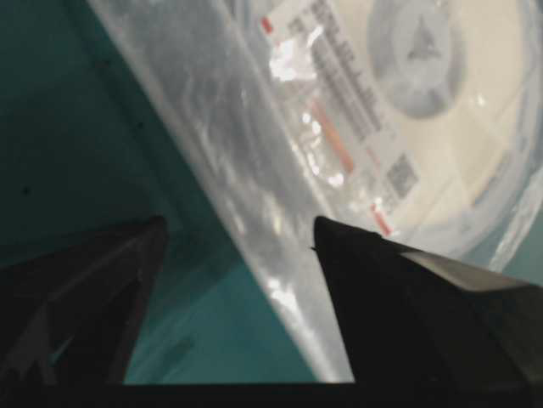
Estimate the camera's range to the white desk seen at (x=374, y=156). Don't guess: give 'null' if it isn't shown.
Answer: null
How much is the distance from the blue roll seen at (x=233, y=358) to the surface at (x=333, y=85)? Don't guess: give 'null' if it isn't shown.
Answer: null
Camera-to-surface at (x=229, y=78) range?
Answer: About 17cm.
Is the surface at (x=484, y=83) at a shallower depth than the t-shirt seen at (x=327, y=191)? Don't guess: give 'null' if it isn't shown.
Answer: null
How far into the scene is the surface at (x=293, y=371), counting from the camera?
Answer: Approximately 19cm.
